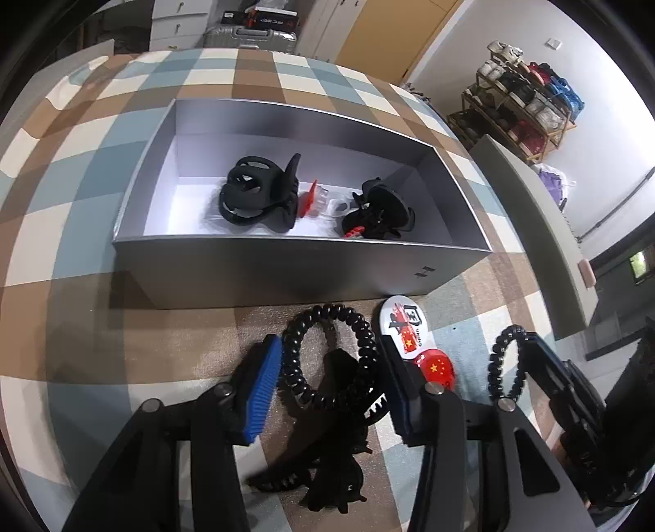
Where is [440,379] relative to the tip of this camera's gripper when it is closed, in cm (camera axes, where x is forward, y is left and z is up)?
(1.3, -7.3, -3.0)

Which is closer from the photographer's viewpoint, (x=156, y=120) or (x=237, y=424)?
(x=237, y=424)

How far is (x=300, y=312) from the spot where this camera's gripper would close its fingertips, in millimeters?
24

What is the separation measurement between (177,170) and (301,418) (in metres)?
0.17

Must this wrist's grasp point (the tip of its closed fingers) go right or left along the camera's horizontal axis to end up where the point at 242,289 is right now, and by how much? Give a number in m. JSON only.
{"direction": "left", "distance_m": 0.038}

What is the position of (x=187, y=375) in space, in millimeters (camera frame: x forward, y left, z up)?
(102, 68, -47)

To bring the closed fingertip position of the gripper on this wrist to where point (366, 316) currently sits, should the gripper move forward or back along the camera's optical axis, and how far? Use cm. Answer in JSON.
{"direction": "forward", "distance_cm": 2.2}

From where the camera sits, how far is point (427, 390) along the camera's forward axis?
0.07 m

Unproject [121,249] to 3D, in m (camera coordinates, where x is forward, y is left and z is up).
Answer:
(0.060, 0.066, 0.010)

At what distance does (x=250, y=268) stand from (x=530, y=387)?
0.29 m

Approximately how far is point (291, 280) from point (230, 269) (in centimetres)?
2.9

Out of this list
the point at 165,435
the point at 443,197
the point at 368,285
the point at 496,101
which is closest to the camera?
the point at 165,435

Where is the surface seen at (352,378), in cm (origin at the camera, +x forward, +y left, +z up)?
(12.5, -1.3, -5.2)

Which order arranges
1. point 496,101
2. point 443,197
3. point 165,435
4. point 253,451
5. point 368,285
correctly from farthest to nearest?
point 496,101 > point 443,197 > point 368,285 > point 253,451 > point 165,435

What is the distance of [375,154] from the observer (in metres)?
0.16

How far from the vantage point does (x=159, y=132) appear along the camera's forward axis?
0.08 meters

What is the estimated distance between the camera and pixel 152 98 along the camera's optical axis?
0.17m

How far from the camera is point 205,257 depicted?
0.254 ft

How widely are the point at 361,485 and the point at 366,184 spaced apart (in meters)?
0.18

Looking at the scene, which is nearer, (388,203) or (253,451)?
(253,451)

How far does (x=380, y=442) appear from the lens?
0.12m

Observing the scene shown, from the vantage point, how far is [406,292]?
0.16 meters

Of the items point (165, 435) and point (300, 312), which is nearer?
point (165, 435)

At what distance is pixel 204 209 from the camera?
0.14 metres

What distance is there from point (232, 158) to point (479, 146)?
500 millimetres

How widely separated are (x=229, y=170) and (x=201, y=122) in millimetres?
43

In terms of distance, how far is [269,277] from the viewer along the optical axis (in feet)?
0.33
